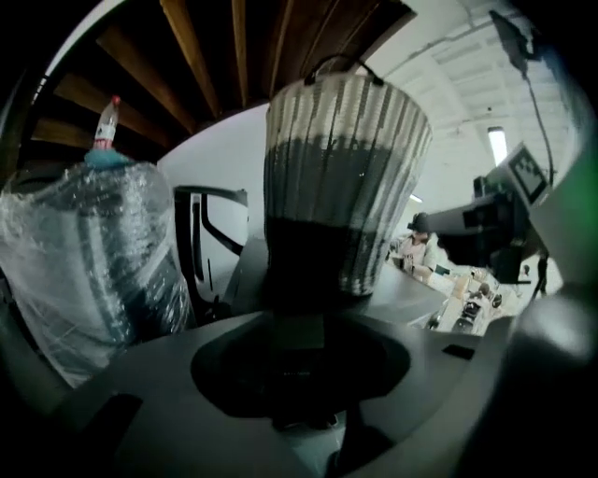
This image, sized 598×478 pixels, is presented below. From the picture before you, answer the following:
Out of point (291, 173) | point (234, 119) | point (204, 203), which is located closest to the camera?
point (291, 173)

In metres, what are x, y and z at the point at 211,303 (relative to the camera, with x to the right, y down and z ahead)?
(-0.691, 0.502, 0.955)

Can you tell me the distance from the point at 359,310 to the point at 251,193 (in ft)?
4.649

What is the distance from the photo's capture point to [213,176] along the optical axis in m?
1.253

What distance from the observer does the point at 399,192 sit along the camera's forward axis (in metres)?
0.253

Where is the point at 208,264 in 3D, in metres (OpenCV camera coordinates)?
(-0.670, 0.180, 0.935)

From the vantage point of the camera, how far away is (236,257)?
1.005 meters

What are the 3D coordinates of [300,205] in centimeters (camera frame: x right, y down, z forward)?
(0.2, -6.4, 25.6)

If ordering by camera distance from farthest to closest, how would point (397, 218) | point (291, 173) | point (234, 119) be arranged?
1. point (234, 119)
2. point (397, 218)
3. point (291, 173)

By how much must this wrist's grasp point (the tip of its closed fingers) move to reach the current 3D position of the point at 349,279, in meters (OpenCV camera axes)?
(0.096, 0.028, 0.168)

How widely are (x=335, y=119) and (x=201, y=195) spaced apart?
0.968 metres

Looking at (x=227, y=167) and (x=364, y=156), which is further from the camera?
(x=227, y=167)

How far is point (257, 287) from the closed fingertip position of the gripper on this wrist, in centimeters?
19.9

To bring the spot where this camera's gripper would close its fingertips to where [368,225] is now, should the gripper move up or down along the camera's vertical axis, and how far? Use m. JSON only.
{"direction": "up", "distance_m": 0.082}

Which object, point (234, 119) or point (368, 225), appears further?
point (234, 119)

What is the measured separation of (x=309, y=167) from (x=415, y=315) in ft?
1.181

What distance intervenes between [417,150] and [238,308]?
1.497 feet

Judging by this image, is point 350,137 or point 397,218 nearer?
point 350,137

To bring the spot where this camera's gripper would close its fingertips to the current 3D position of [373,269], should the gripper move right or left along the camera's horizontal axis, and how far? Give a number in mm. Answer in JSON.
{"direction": "right", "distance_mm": 157}

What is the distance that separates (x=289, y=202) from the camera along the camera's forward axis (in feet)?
0.879

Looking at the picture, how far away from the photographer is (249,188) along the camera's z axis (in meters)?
1.354

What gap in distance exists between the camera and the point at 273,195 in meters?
0.297

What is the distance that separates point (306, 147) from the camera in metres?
0.226

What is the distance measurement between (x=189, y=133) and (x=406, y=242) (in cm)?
247.4

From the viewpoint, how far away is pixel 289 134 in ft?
0.784

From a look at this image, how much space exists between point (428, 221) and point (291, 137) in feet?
4.720

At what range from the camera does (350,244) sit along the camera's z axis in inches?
10.25
